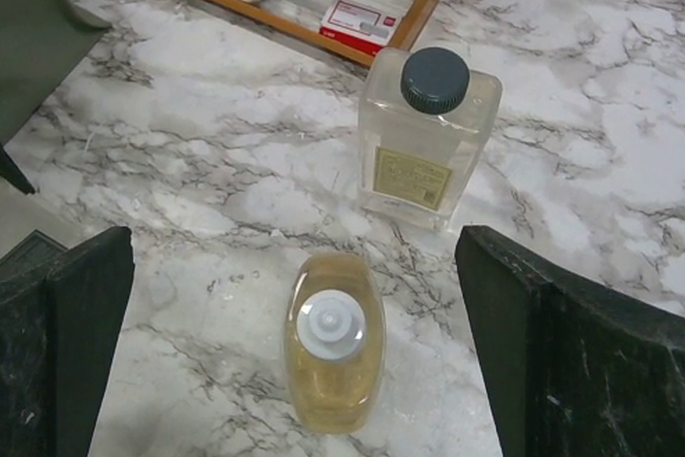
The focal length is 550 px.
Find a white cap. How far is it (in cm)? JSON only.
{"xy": [332, 325], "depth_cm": 23.3}
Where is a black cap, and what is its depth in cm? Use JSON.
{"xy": [434, 74], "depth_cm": 28.9}
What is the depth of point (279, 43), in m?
0.524
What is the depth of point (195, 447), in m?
0.382
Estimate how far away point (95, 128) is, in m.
0.496
